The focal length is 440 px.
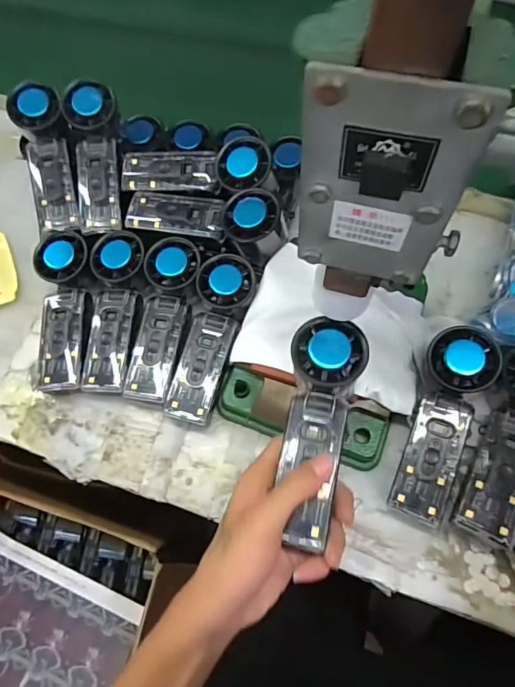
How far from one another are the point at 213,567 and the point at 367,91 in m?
0.276

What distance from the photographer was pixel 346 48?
165mm

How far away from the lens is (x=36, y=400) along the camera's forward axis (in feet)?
1.475

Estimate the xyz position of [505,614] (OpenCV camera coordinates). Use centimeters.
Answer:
(19.3, 21.1, 34.4)

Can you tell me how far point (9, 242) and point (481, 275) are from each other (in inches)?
20.87

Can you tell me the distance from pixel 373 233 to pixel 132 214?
30.4 centimetres

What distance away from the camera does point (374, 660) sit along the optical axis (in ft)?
1.689

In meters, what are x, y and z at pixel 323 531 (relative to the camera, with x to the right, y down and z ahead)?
(0.044, 0.125, 0.295)

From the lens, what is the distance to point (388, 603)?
1.770 ft

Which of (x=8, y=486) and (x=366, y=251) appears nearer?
(x=366, y=251)

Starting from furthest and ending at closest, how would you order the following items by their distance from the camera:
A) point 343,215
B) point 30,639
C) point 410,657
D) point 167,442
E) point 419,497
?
1. point 30,639
2. point 410,657
3. point 167,442
4. point 419,497
5. point 343,215

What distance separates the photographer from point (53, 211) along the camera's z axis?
1.528 ft

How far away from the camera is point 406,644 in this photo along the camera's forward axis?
1.677ft

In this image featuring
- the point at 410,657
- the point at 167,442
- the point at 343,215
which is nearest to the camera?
the point at 343,215

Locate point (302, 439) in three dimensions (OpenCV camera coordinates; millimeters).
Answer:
(32, 69, 316)

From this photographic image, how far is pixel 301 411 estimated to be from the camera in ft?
1.089

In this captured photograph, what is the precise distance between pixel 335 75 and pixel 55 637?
3.015 feet

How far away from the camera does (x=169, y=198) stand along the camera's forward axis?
45.7cm

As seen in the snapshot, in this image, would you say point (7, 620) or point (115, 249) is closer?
point (115, 249)

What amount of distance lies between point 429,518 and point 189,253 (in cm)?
32.2

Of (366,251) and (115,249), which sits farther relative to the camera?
(115,249)

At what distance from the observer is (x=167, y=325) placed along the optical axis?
43.2cm

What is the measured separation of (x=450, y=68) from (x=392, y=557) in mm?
349
